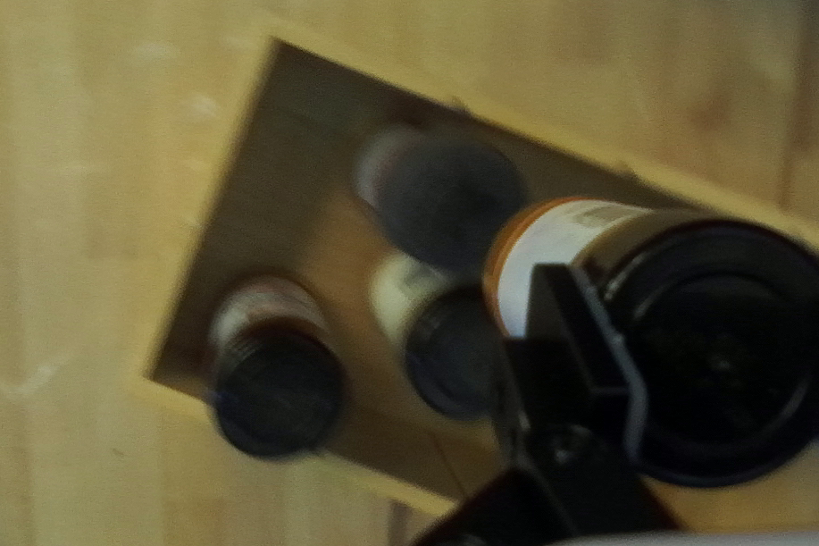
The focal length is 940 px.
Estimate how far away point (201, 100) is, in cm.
38.5
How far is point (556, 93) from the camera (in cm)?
40.3
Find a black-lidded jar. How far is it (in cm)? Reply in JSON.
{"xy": [276, 373], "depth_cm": 29.5}
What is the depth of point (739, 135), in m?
0.417
